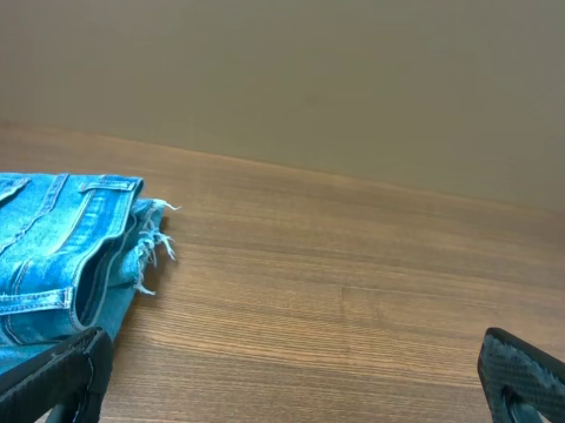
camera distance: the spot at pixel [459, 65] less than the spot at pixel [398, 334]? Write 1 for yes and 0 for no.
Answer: 0
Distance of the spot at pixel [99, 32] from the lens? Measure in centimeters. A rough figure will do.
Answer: about 52 cm
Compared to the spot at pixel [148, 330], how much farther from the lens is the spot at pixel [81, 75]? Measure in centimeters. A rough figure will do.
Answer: about 25 cm
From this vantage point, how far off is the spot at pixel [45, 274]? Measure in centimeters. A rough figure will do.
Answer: about 24 cm
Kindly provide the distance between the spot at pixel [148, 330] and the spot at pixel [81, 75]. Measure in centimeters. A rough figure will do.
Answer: about 42 cm
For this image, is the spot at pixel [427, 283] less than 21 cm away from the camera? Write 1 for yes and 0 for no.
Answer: 0
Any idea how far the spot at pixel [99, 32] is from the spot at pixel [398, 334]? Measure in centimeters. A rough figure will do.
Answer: about 53 cm
